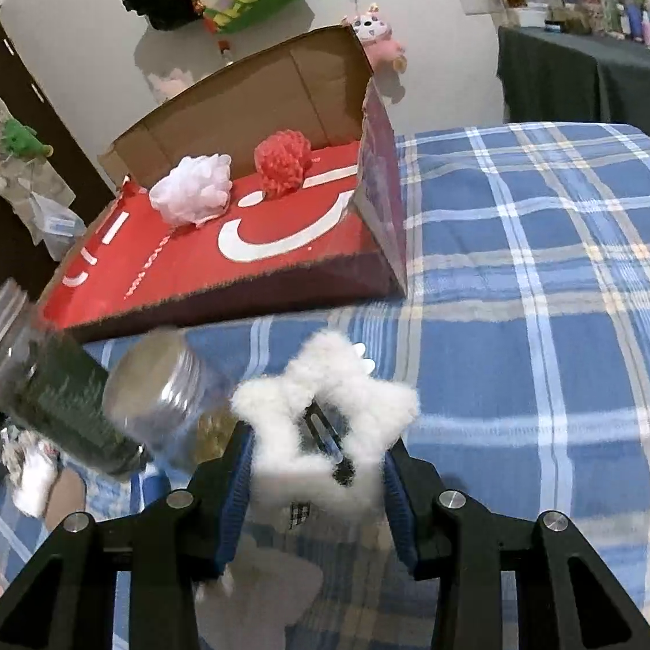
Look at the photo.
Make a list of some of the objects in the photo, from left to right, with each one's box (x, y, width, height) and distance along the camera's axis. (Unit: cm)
1. red cardboard box: [39, 26, 367, 314]; 24.2 cm
2. clear glass jar: [103, 328, 134, 143]; 10.1 cm
3. white pom-pom: [149, 154, 83, 72]; 32.2 cm
4. red pom-pom: [254, 130, 57, 68]; 30.5 cm

